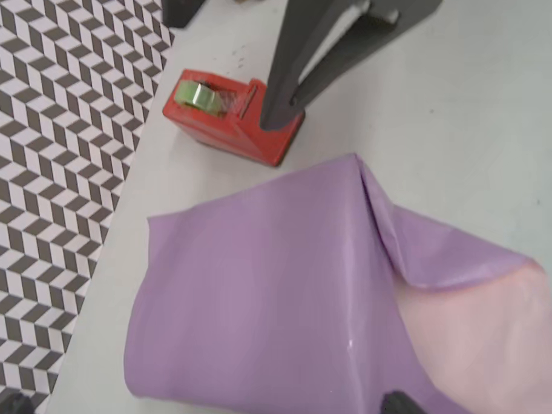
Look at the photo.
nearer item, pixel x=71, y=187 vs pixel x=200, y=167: Pixel x=200, y=167
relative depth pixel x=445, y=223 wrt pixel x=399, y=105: -5 cm
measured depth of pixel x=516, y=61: 31 cm
